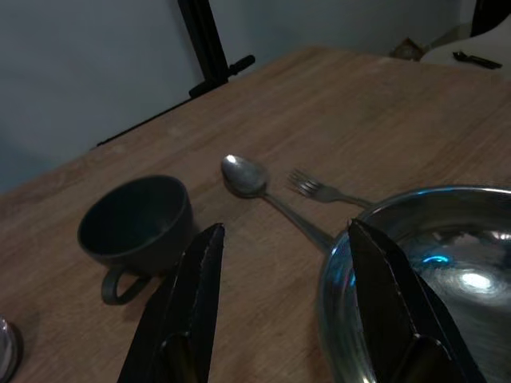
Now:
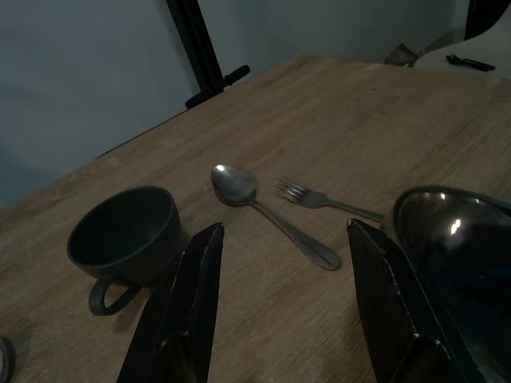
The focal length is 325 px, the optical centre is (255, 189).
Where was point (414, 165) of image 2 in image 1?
[428, 162]
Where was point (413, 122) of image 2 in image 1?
[426, 118]
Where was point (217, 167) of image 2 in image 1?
[227, 157]
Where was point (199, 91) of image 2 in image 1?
[203, 80]
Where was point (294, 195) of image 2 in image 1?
[305, 188]
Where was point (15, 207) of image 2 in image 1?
[19, 193]
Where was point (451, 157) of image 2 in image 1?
[465, 155]
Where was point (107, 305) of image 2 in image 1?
[119, 294]
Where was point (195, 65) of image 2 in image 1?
[200, 54]
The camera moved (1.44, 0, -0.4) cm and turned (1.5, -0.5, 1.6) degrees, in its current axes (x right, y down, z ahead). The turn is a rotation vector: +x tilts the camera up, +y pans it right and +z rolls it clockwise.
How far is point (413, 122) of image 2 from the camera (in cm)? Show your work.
Same point in image 1: (426, 118)
Lens distortion: small
Corrected for the turn = (426, 118) rotated by (-1.5, 0.5, -1.6) degrees = (427, 122)
Disparity in x = 427 − 413 = 14 px
Pixels from centre = 427 − 255 = 172 px
Depth = (focal length × move right − pixels from centre × move ahead) / disparity = (325 × 1.44 − 172 × (-0.4)) / 14 = (468 − (-68.8)) / 14 = 536.8 / 14 = 38.3 cm
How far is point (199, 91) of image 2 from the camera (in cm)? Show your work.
Same point in image 1: (203, 80)
Lens distortion: small
Corrected for the turn = (203, 80) rotated by (-1.5, 0.5, -1.6) degrees = (203, 91)
Disparity in x = 203 − 199 = 4 px, too small to triangulate
Estimated depth ≈ 112.6 cm
